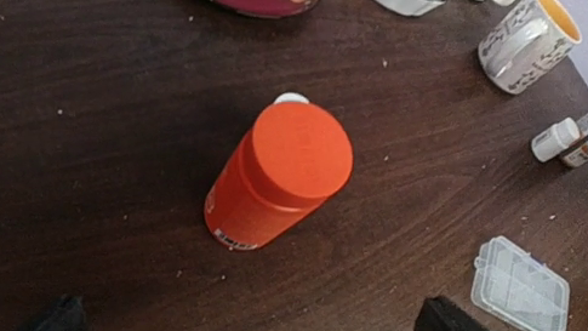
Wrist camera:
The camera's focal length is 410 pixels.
Is the orange bottle at x=292, y=161 too big across to fit between gripper fingers set to 1.1 inches? Yes.
Consider the small white bottle at x=561, y=135. Is the orange bottle at x=292, y=161 to its right or its left in the image? left
If someone dragged the orange bottle at x=292, y=161 to the small white bottle at x=561, y=135, would that drag bring the object closer to the camera or farther from it? farther
